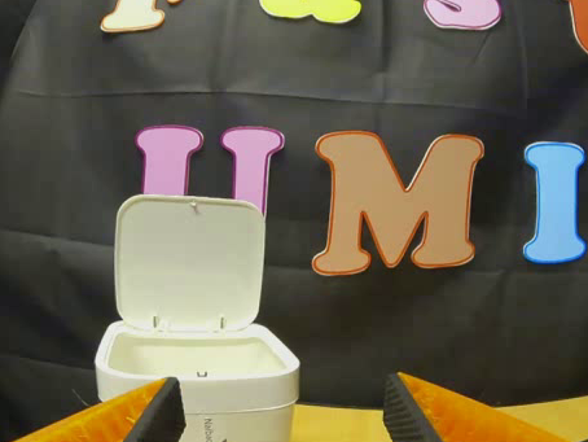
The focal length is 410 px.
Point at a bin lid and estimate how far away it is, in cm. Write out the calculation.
Position in the image: (188, 237)
Endpoints: (114, 259), (262, 270)
Span in pixels = √((262 - 114)² + (270 - 259)²) = 148 px
True span ≈ 19.0 cm
Depth = focal length · true span / span in pixels = 410 · 19.0 / 148 = 52.6 cm
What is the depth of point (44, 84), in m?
0.829
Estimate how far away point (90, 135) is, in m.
0.820
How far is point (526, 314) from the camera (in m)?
0.705
